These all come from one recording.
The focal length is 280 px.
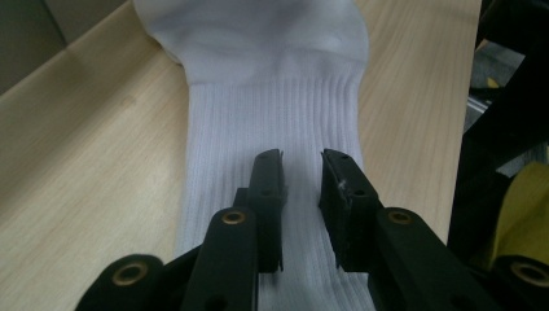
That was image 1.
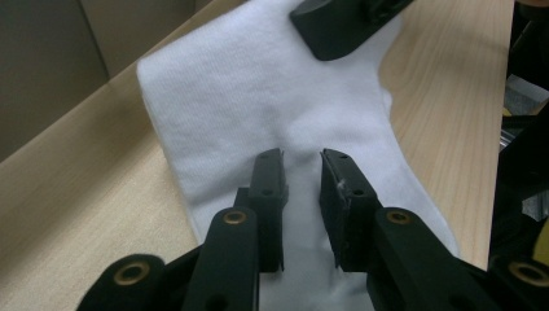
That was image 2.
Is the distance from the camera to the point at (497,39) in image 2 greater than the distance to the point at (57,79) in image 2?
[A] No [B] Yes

B

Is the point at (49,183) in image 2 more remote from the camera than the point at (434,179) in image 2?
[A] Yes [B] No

B

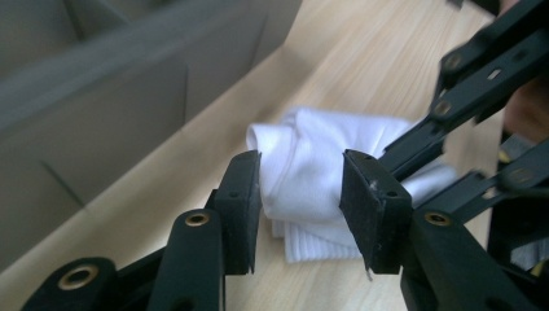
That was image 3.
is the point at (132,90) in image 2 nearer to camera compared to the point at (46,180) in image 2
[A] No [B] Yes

A

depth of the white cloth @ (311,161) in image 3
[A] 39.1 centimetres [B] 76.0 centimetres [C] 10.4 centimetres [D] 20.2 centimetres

C

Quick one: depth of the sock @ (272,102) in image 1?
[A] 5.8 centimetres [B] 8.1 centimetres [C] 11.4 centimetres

C

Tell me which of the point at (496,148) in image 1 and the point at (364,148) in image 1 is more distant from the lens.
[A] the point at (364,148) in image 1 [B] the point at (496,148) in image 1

B

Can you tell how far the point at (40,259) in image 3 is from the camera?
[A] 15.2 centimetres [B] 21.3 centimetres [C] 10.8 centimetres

C

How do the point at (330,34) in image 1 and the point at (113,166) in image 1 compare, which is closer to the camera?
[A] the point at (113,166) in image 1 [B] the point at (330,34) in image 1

A

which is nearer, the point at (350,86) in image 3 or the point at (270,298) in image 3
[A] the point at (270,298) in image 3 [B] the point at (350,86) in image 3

A

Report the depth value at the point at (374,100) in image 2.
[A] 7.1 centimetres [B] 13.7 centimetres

B

